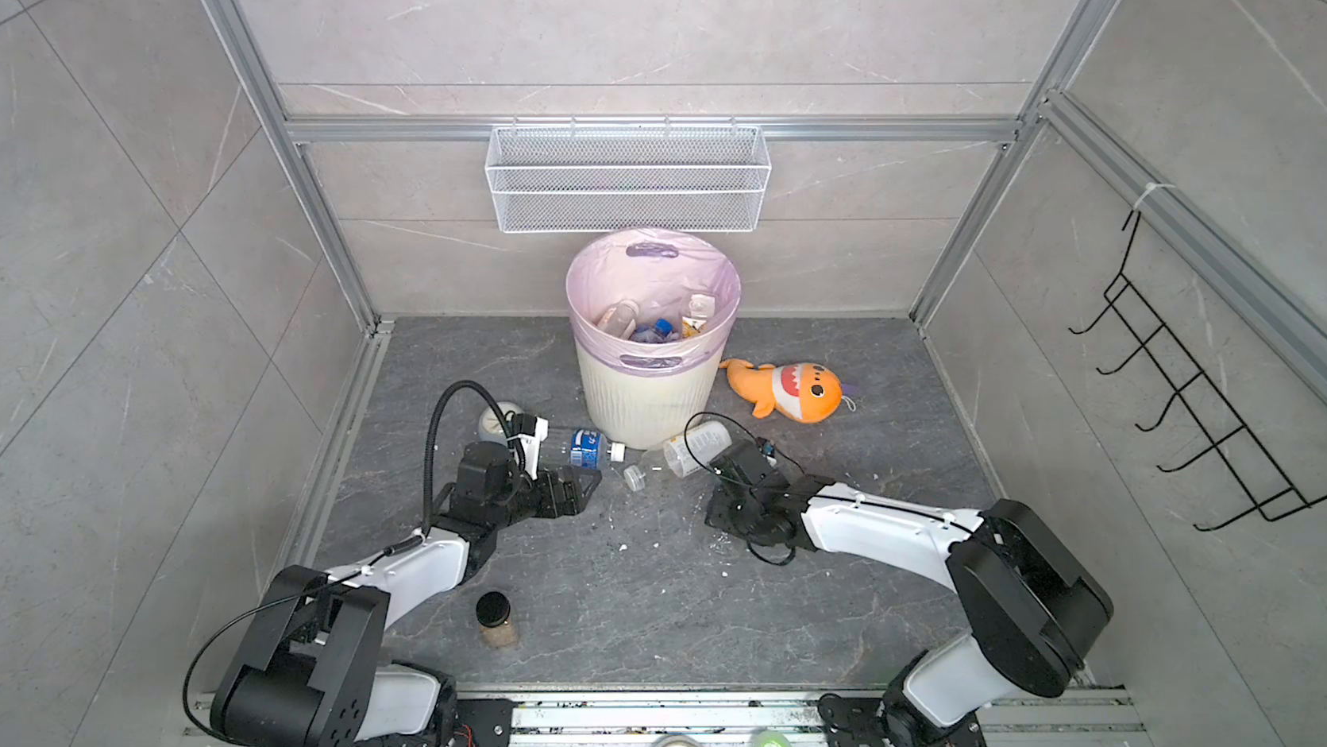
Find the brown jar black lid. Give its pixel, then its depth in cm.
(493, 612), 75.8 cm
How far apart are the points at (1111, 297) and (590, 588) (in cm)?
84.2
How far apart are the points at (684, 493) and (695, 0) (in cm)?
73.8
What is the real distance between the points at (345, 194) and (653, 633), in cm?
90.7
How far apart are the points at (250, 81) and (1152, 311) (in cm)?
127.5
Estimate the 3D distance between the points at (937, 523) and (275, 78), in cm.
105.9
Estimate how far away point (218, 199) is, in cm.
79.3
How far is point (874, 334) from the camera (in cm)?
120.8
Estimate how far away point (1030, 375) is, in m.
0.961
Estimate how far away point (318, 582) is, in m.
0.472
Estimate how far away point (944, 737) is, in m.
0.631
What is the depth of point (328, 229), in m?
1.054
